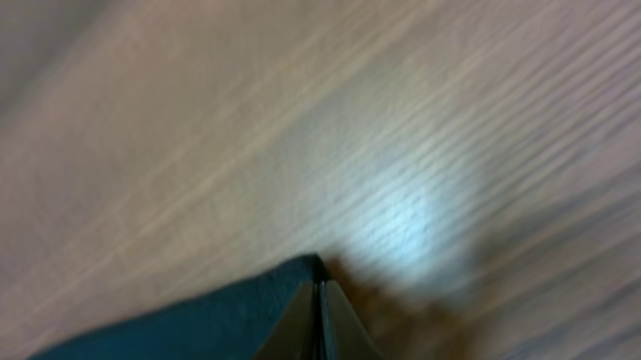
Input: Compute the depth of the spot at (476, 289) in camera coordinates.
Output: 11 centimetres
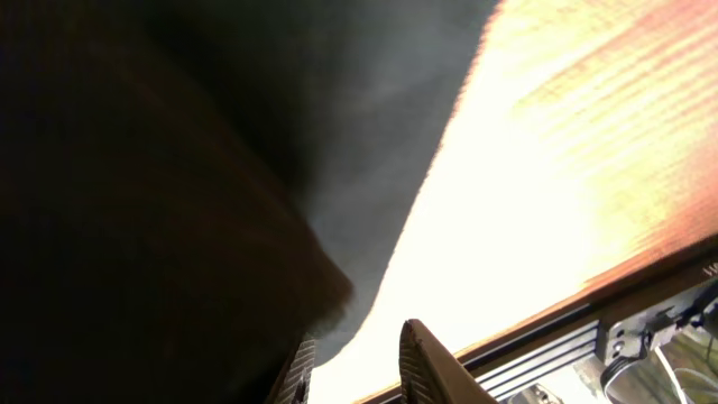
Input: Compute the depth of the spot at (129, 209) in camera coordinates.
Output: 13 centimetres
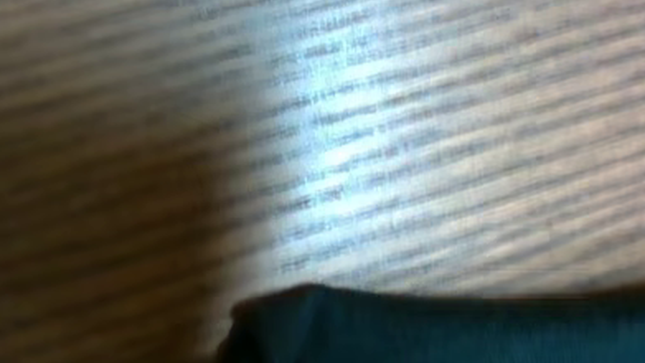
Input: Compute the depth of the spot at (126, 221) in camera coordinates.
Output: 9 centimetres
